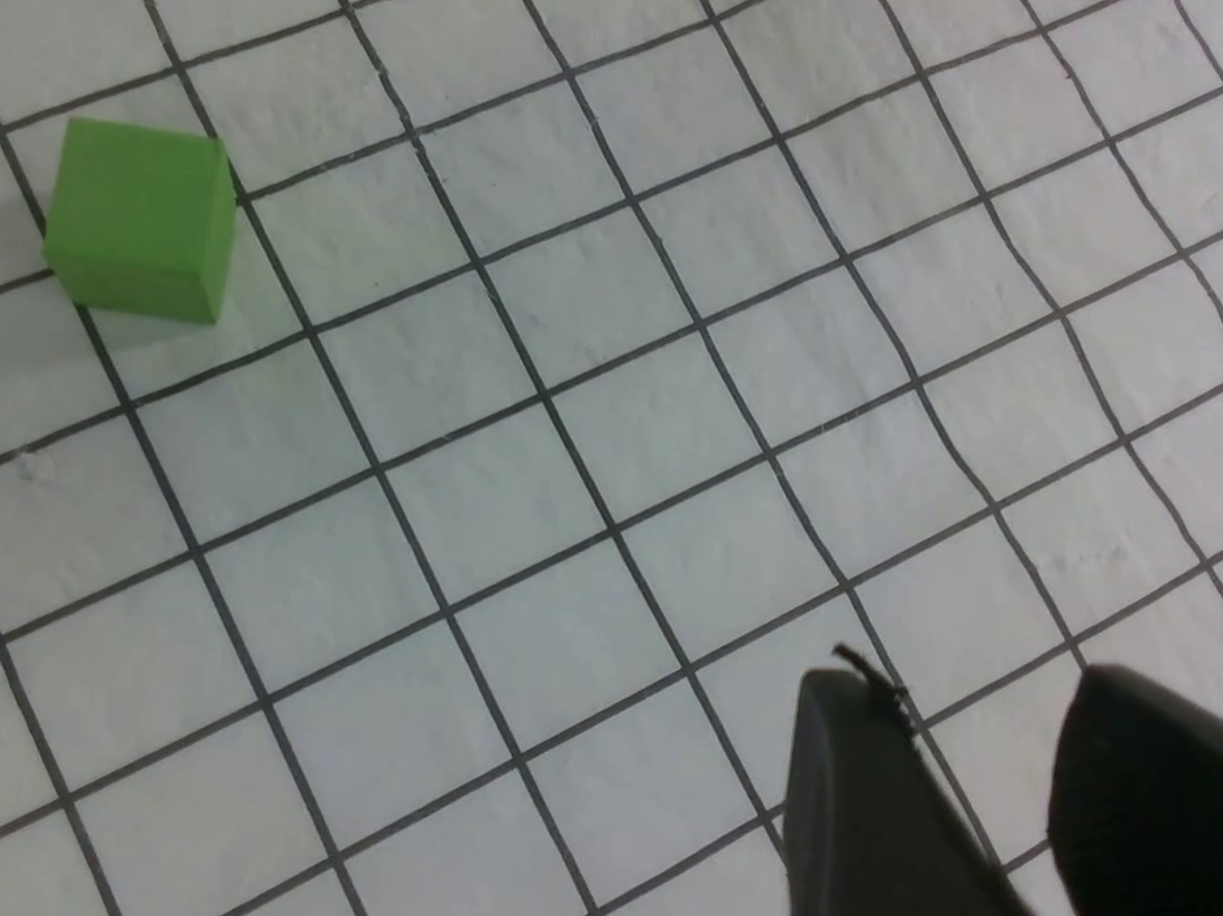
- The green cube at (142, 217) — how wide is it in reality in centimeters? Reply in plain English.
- 4.3 centimeters
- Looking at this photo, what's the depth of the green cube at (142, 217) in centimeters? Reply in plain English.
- That's 26.6 centimeters.
